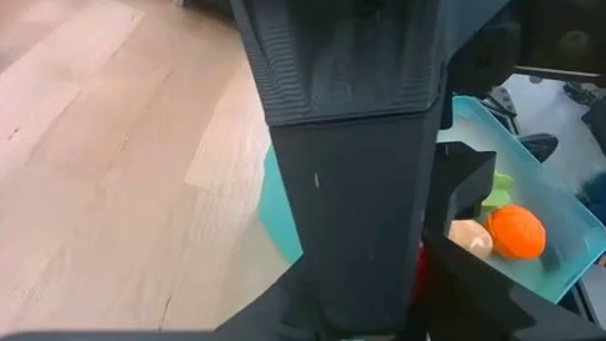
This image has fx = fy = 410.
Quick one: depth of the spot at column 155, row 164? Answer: It's roughly 29.8 cm from the lens.
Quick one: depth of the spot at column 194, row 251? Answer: It's roughly 26.4 cm from the lens.
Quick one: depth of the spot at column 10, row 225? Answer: It's roughly 23.7 cm from the lens.
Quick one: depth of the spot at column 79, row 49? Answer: It's roughly 34.4 cm from the lens.
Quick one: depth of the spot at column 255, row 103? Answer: It's roughly 38.2 cm from the lens.
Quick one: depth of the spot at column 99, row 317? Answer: It's roughly 22.1 cm from the lens.
